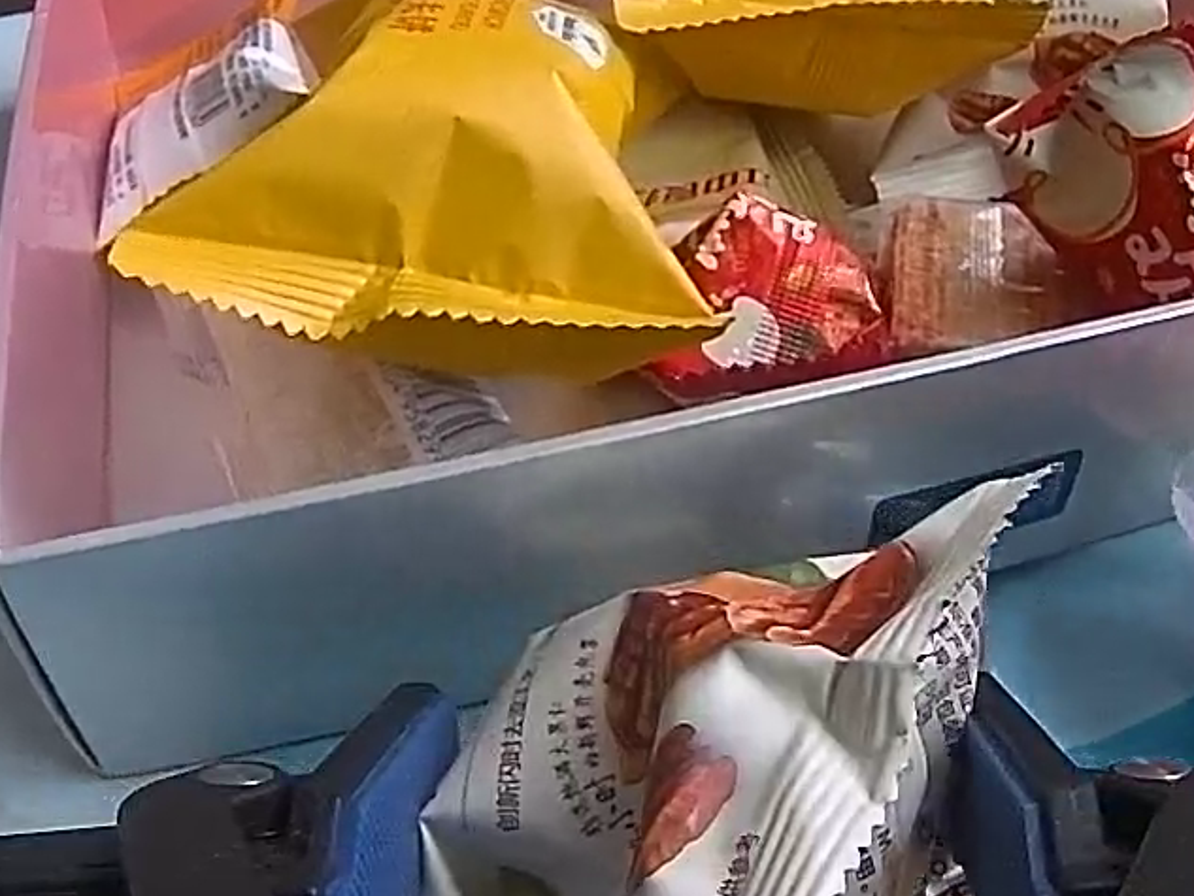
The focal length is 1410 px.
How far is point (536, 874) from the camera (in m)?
0.12
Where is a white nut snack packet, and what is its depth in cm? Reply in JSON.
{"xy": [676, 842], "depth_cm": 10.9}
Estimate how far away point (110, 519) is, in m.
0.20
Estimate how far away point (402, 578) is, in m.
0.16
